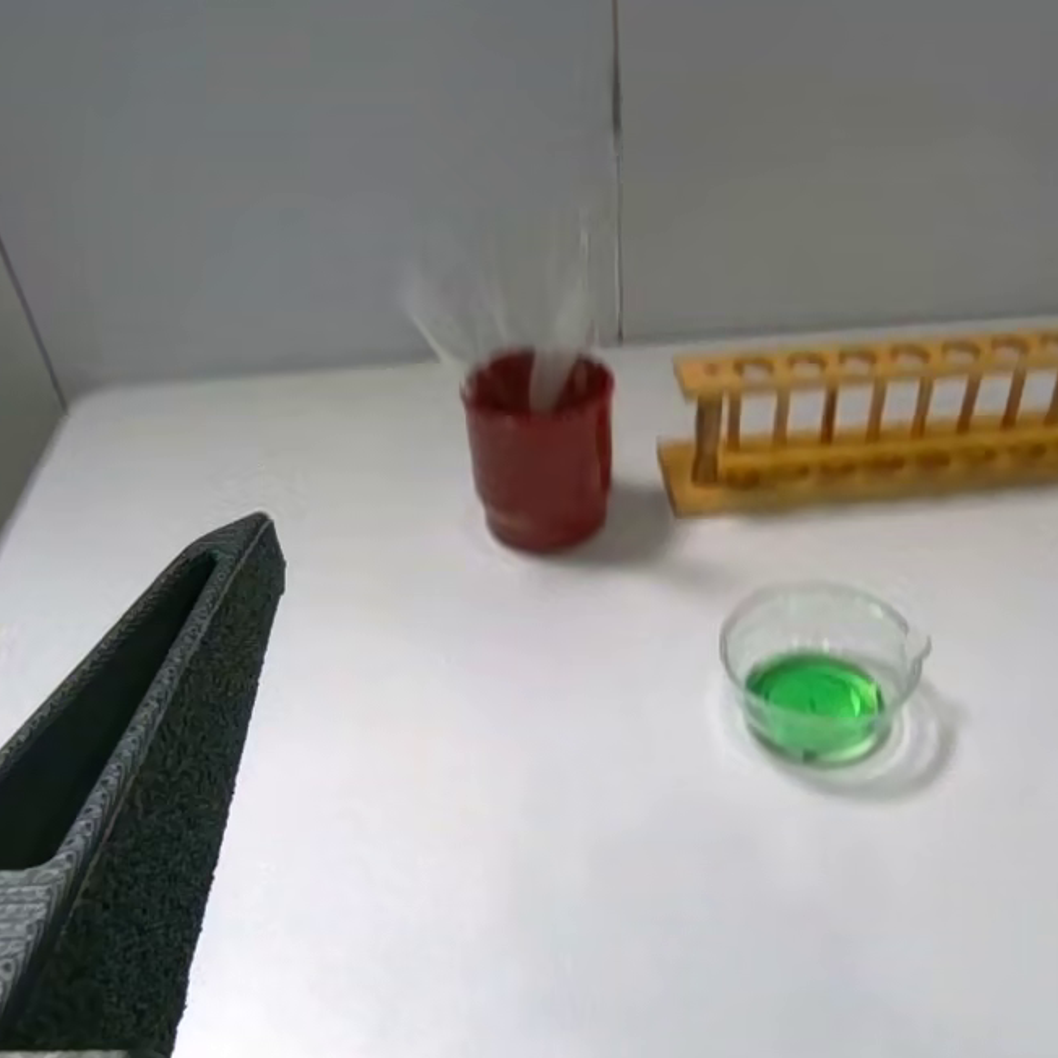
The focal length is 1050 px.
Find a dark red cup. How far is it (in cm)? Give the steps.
Pixel: (537, 451)
Edge pixels: (471, 449), (611, 451)
Size in the image = sqrt((611 - 471)^2 + (451 - 449)^2) = 140 px
Physical size ≈ 7.3 cm
Depth = focal length * physical size / size in the image = 1050 * 7.3 / 140 = 54.8 cm
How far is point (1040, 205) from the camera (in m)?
0.738
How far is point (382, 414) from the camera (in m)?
0.686
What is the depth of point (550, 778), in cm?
45.8
